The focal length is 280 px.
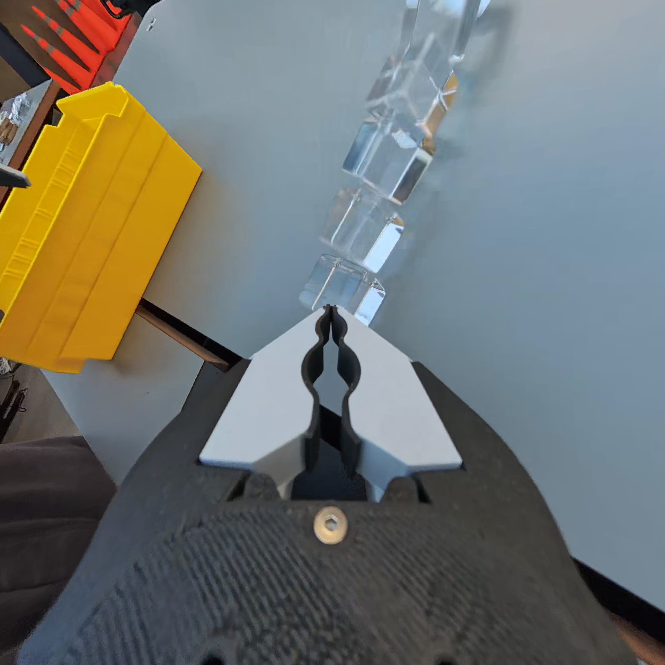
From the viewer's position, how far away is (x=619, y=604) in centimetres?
11.8

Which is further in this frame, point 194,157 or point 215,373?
point 194,157

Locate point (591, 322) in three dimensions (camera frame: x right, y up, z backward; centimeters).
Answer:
(13.1, 0.5, -14.1)

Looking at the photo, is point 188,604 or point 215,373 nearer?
point 188,604

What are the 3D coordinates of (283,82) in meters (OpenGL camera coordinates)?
(-0.057, 0.287, -0.320)

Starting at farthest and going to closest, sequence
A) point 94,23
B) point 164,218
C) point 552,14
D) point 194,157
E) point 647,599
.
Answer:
point 94,23, point 194,157, point 164,218, point 552,14, point 647,599

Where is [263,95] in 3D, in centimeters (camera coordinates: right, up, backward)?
(-8.2, 28.2, -33.2)

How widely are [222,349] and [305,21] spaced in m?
0.394

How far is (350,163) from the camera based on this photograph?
18.0 cm

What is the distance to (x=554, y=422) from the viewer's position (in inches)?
5.44

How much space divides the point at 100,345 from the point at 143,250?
120 mm

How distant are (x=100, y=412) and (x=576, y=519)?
43.2cm

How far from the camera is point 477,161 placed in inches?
7.46

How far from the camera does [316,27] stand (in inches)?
12.41

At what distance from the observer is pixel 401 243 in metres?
0.201

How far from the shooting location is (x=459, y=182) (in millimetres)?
192

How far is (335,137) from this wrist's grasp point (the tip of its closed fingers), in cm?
19.8

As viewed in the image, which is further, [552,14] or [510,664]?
[552,14]

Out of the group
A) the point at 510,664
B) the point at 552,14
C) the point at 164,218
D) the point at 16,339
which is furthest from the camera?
the point at 164,218

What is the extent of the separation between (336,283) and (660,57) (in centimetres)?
21.7

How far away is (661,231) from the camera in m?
0.137

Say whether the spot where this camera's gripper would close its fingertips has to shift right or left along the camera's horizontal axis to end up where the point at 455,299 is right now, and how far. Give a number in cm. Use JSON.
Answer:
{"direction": "right", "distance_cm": 7.7}

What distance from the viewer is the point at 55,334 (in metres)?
0.282

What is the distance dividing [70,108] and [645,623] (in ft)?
2.194

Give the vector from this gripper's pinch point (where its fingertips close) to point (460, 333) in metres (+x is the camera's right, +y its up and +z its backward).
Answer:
(0.077, -0.015, -0.016)

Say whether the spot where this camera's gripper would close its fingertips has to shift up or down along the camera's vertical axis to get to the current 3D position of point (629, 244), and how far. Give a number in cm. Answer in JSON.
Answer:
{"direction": "up", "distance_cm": 3.0}

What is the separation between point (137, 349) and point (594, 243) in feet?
1.351
